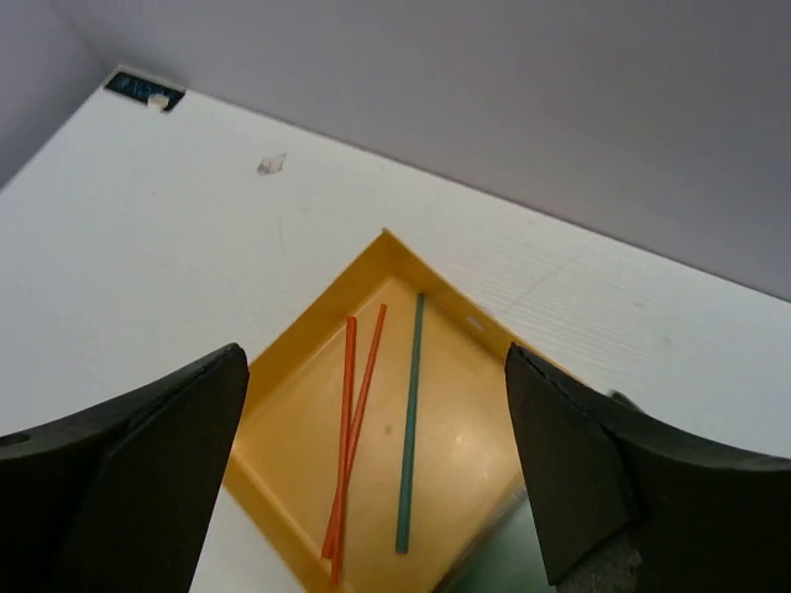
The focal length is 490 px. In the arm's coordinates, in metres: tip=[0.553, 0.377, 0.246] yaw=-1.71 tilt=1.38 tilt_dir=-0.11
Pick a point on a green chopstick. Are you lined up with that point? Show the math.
Green chopstick: at (408, 466)
Going straight down, the gripper lands at: (430, 470)
Error right in the image ≈ -0.016 m
Error up in the image ≈ 0.003 m
Image right, in the arm's axes = (cos(yaw), sin(yaw)) = (cos(-1.71), sin(-1.71)) = (-0.139, -0.990)
Image up, in the arm's axes = (-sin(yaw), cos(yaw)) = (0.990, -0.139)
Move = error right × image right + error up × image up = -0.016 × (-0.139, -0.990) + 0.003 × (0.990, -0.139) = (0.005, 0.015) m
Target = tip + move = (0.553, 0.377) + (0.005, 0.015) = (0.558, 0.392) m
Distance to move = √(0.005² + 0.015²) = 0.016 m
Lined up (within 0.02 m)? 0.016 < 0.02, so yes
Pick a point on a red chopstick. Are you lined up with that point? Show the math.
Red chopstick: at (328, 549)
Going straight down, the gripper lands at: (430, 470)
Error right in the image ≈ -0.070 m
Error up in the image ≈ -0.050 m
Image right, in the arm's axes = (cos(yaw), sin(yaw)) = (cos(-1.71), sin(-1.71)) = (-0.139, -0.990)
Image up, in the arm's axes = (-sin(yaw), cos(yaw)) = (0.990, -0.139)
Move = error right × image right + error up × image up = -0.070 × (-0.139, -0.990) + (-0.050) × (0.990, -0.139) = (-0.040, 0.076) m
Target = tip + move = (0.553, 0.377) + (-0.040, 0.076) = (0.513, 0.453) m
Distance to move = √((-0.040)² + 0.076²) = 0.086 m
Lined up (within 0.02 m)? 0.086 ≥ 0.02, so no
